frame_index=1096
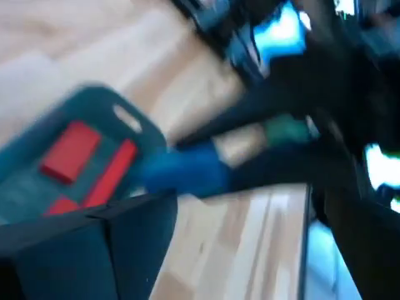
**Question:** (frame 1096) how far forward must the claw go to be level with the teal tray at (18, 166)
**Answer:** about 121 millimeters

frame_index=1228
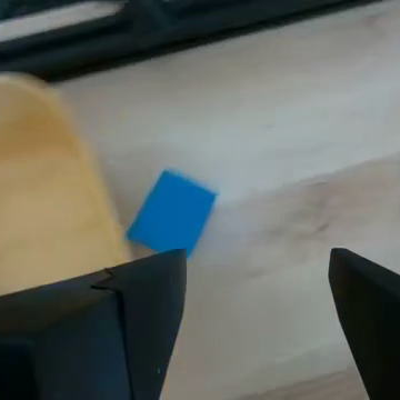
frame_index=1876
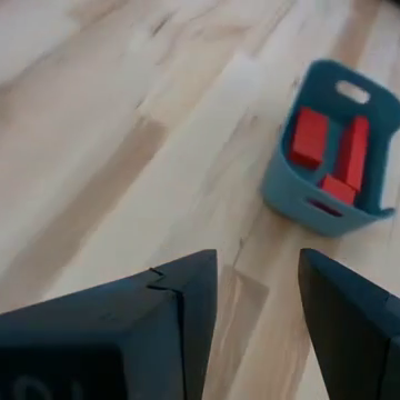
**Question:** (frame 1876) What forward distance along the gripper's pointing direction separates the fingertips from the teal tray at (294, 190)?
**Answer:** about 159 millimeters

